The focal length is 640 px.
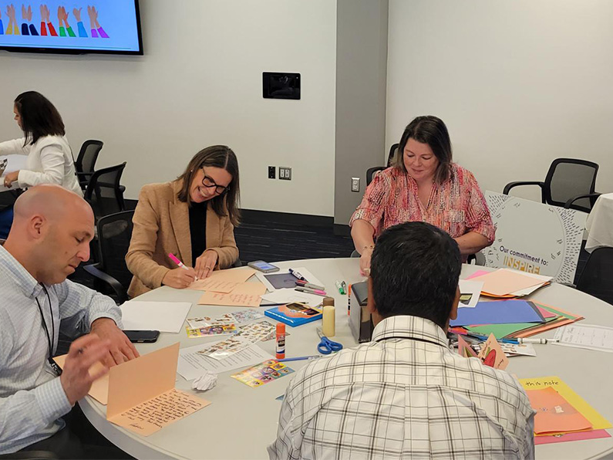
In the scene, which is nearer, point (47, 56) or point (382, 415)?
point (382, 415)

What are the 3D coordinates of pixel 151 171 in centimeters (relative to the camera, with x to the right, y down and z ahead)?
(-172, -65, 714)

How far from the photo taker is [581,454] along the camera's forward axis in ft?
5.05

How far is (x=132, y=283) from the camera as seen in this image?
9.83 feet

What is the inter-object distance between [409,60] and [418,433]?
17.3 feet

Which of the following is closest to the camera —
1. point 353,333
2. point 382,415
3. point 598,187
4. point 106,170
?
point 382,415

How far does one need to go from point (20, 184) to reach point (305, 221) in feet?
9.56

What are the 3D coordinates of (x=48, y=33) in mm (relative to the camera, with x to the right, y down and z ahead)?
(-2836, -2154, 7046)

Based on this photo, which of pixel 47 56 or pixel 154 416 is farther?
pixel 47 56

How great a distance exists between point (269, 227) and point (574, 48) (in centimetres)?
326

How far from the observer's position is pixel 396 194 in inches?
128

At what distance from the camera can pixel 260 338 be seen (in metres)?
2.18

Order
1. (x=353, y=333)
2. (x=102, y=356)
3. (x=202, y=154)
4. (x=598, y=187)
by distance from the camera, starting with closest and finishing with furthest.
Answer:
(x=102, y=356) → (x=353, y=333) → (x=202, y=154) → (x=598, y=187)

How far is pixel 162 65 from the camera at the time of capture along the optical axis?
680cm

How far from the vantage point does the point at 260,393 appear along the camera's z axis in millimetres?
1822

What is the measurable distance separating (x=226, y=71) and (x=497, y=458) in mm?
5878

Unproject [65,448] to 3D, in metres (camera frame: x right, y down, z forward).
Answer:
(-0.69, 0.62, 1.83)

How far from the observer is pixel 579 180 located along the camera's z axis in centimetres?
518

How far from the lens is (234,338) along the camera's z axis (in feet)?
7.14

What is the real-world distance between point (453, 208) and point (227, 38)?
160 inches

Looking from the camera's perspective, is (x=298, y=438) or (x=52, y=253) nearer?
(x=298, y=438)

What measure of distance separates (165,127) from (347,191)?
2.19 m

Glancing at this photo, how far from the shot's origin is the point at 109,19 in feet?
22.3
